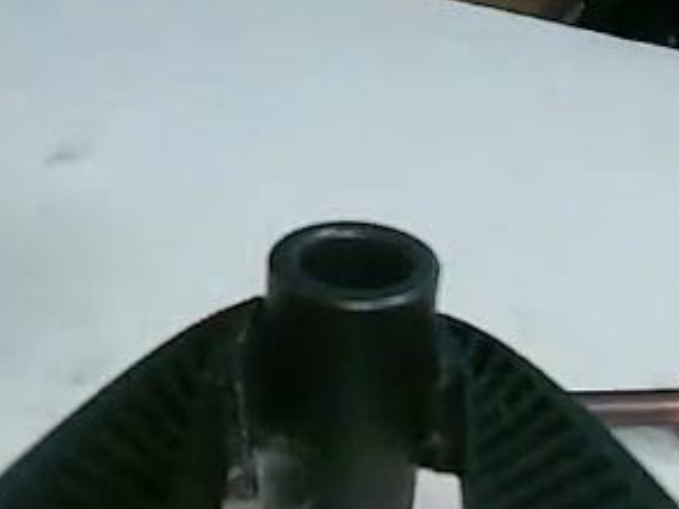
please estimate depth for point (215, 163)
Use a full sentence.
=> Point (215, 163) has a depth from the camera of 14.0 in.
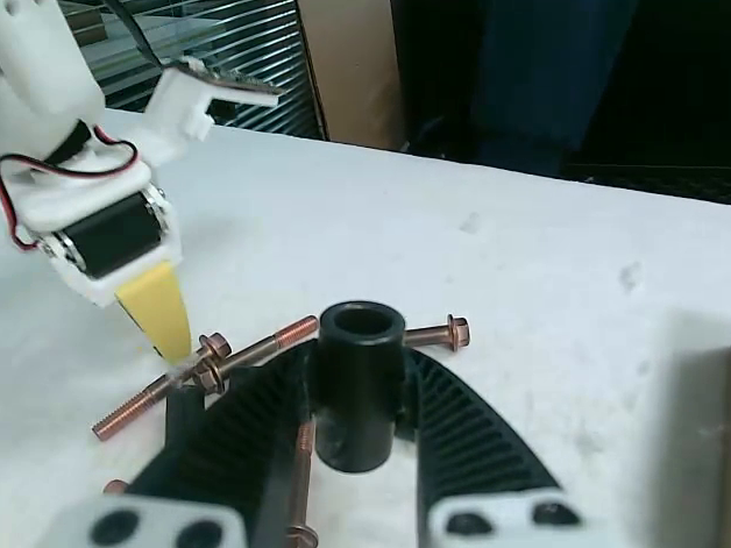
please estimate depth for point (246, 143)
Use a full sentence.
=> Point (246, 143) has a depth from the camera of 17.3 in.
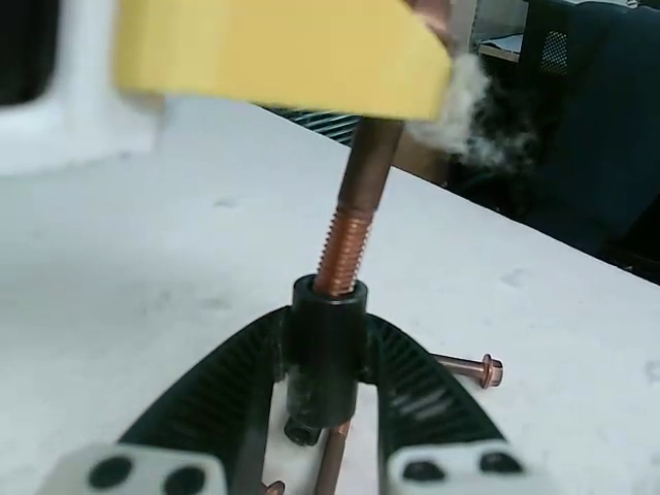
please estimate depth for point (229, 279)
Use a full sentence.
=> Point (229, 279) has a depth from the camera of 11.7 in.
